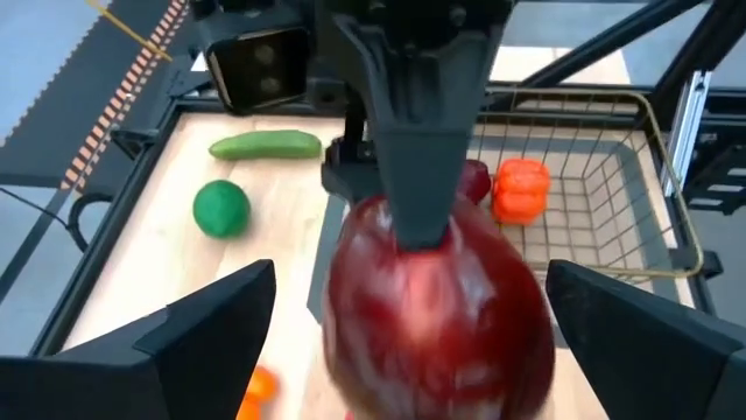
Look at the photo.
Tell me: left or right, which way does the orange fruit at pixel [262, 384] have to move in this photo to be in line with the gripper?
right
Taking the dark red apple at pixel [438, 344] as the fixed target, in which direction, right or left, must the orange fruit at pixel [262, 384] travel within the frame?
right
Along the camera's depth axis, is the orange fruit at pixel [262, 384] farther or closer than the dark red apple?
farther
